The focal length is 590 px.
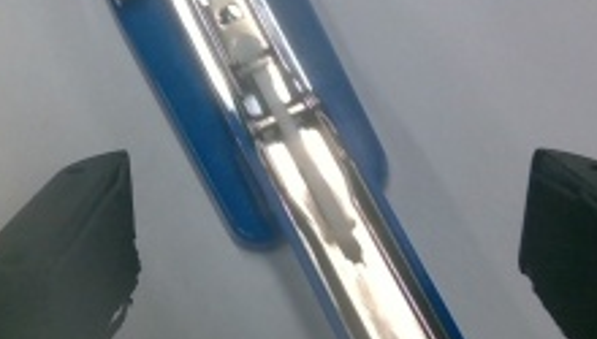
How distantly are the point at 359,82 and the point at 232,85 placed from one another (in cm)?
4.6

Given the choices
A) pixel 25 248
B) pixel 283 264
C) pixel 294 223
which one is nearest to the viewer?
pixel 25 248

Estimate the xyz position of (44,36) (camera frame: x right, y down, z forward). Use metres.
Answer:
(-0.082, -0.043, 0.187)

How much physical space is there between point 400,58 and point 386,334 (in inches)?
3.52

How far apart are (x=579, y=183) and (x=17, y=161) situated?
0.508 ft

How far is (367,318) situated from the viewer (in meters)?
0.129

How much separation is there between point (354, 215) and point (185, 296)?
0.191 ft

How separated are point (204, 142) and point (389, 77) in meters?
0.060

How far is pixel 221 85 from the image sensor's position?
0.155 metres

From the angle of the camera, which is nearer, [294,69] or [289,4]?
[294,69]

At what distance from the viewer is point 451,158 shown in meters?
0.174

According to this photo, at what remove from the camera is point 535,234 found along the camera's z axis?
0.096 metres

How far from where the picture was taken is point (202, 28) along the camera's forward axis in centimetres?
15.8

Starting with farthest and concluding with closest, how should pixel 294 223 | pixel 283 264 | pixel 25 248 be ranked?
pixel 283 264 > pixel 294 223 > pixel 25 248

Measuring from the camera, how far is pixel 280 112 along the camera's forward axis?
5.72 inches

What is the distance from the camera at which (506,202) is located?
17.1 centimetres

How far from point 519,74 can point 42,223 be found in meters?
0.150

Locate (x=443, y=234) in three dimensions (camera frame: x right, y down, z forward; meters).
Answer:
(0.041, 0.018, 0.168)

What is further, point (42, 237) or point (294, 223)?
point (294, 223)

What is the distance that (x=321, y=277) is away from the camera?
0.441 ft

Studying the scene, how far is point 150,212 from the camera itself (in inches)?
6.75

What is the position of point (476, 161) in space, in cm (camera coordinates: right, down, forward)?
(5.2, -0.2, 17.4)

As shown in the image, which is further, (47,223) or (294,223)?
(294,223)
